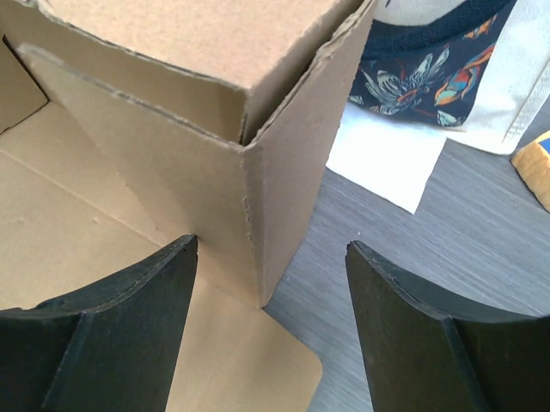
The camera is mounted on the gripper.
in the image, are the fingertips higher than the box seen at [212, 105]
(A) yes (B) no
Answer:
B
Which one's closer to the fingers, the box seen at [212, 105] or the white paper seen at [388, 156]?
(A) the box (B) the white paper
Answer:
A
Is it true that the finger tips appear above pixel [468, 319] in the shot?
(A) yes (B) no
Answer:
A
